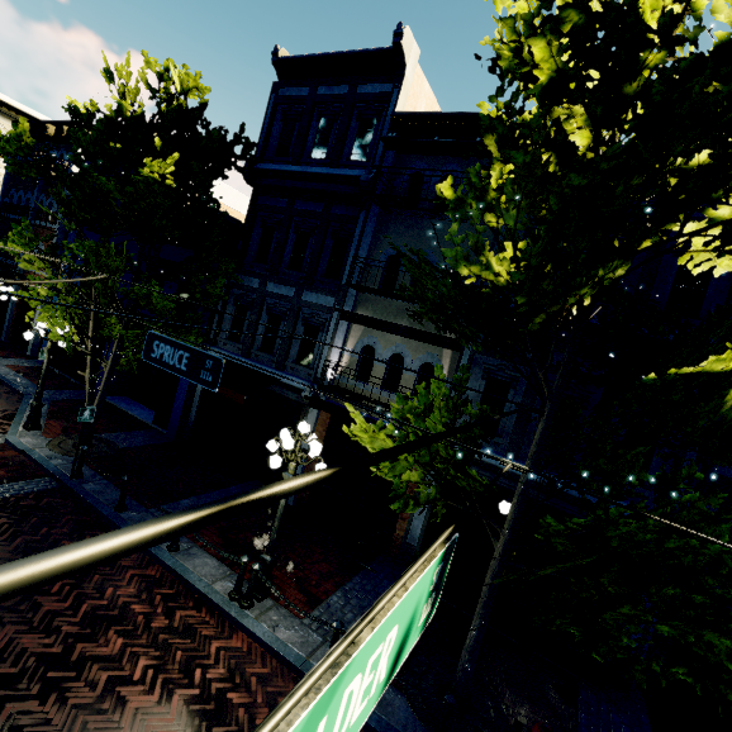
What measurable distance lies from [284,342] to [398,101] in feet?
26.8

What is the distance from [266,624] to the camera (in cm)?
773

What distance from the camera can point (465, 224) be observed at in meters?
11.1

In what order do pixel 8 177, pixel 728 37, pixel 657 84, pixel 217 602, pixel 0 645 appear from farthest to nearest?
pixel 8 177 > pixel 217 602 > pixel 0 645 > pixel 728 37 > pixel 657 84

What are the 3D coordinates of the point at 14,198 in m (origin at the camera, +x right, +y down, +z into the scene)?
(-19.95, -9.58, 23.21)

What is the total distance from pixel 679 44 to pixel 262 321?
12.7 m

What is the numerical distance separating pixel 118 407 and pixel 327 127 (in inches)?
539

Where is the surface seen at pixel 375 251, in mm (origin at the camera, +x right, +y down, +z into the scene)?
(302, -3532, 12322)

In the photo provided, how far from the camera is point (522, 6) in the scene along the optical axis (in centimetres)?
411

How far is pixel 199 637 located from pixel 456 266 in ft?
25.0

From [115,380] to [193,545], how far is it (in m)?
11.4

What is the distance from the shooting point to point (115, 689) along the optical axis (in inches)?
237

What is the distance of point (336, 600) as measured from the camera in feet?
29.2

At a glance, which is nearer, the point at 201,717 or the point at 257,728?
the point at 257,728

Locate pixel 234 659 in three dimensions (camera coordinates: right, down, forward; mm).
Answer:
(-2205, 4936, 7008)

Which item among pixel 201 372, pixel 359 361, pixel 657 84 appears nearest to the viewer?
pixel 657 84

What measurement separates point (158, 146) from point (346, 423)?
878cm

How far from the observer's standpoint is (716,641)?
3678mm

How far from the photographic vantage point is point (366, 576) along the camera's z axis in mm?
10041

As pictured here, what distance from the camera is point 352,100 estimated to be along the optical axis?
41.7ft

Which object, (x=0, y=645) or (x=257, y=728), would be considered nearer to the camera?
(x=257, y=728)

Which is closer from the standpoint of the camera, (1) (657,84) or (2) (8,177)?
(1) (657,84)

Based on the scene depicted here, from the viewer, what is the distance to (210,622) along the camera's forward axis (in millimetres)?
7625
